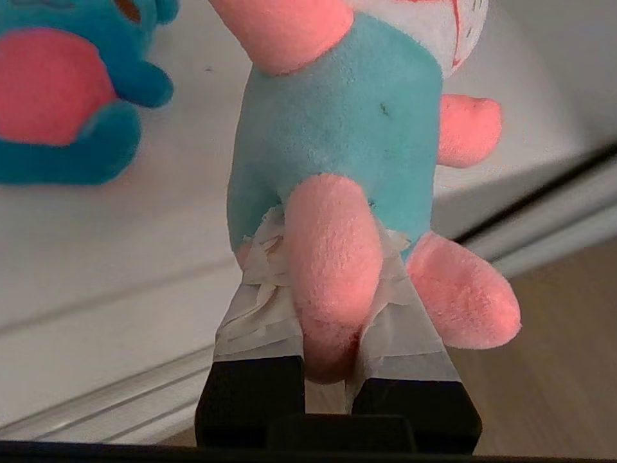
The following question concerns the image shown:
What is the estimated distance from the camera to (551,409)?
1060mm

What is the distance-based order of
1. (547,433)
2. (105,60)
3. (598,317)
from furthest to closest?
(598,317) → (547,433) → (105,60)

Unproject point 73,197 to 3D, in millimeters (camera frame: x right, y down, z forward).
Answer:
(-159, -23, 269)

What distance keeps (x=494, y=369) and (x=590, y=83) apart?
0.722m

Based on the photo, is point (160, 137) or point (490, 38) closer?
point (160, 137)

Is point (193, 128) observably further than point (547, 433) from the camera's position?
No

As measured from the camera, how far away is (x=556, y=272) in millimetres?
1316

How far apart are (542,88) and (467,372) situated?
67.0cm

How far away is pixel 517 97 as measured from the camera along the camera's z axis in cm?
55.9

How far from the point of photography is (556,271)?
131.7 cm

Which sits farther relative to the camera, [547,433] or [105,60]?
[547,433]

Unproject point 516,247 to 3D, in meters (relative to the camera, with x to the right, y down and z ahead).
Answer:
(0.338, 0.027, 0.710)

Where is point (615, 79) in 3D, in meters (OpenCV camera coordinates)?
(0.375, -0.187, 0.544)

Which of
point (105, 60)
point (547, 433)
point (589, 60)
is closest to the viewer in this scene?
point (105, 60)

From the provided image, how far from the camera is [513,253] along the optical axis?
28.54 inches

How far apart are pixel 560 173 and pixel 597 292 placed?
0.983 m

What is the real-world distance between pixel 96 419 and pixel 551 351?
1114 millimetres

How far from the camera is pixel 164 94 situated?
1.072 ft

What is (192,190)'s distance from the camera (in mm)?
304

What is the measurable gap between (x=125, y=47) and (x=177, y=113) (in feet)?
0.204

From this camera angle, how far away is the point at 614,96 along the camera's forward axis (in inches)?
21.62

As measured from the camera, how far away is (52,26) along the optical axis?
29.2 cm

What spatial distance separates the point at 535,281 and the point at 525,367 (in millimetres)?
288
